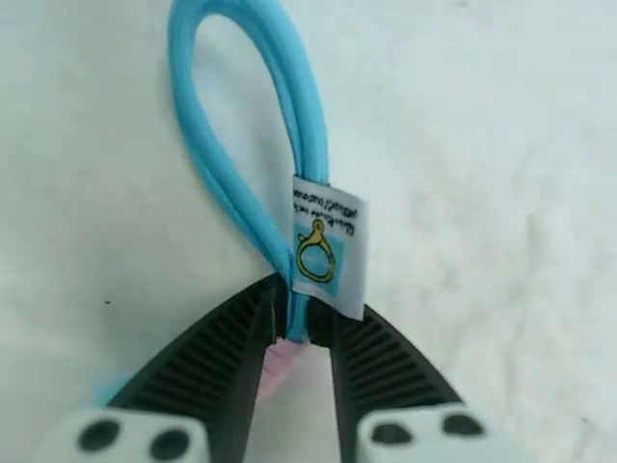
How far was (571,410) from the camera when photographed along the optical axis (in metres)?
0.131

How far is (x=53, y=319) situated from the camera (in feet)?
0.498

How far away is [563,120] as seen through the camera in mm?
118

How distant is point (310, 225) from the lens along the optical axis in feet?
0.343

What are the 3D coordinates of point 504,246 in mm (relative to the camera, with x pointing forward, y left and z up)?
(125, -54, -4)

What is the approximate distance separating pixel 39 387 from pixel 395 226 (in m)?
0.142

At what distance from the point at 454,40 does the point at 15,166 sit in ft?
0.458

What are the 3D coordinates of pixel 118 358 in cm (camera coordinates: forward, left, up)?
(15.1, 6.9, -4.4)

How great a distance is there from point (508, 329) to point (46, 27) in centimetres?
16.4

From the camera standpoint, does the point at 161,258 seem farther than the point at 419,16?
Yes

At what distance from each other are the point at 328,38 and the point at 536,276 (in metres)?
0.090

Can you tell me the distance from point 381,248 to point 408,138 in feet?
0.109

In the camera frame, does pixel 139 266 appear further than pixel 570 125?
Yes

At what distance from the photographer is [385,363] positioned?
0.317ft

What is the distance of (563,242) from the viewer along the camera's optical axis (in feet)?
0.403

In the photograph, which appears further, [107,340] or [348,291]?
[107,340]

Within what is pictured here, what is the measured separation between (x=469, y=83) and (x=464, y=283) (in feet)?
0.187

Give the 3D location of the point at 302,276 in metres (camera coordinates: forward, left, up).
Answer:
(0.117, 0.004, -0.012)

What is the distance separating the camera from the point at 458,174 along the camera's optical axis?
124mm

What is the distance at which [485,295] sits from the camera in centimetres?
12.9

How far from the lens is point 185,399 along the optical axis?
85 millimetres
